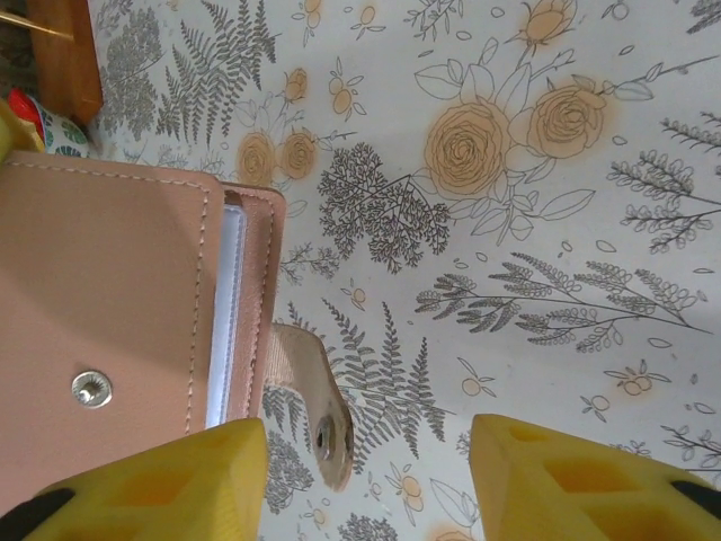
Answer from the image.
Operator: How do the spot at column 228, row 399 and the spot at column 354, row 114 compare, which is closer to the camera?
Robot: the spot at column 228, row 399
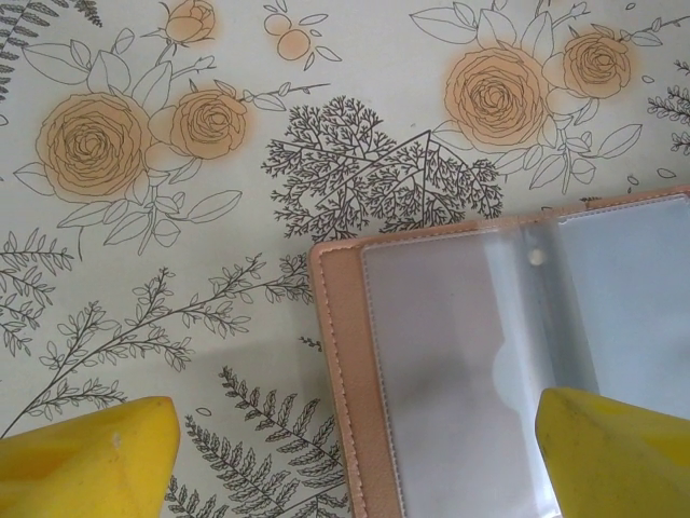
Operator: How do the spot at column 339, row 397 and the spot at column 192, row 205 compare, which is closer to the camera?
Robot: the spot at column 339, row 397
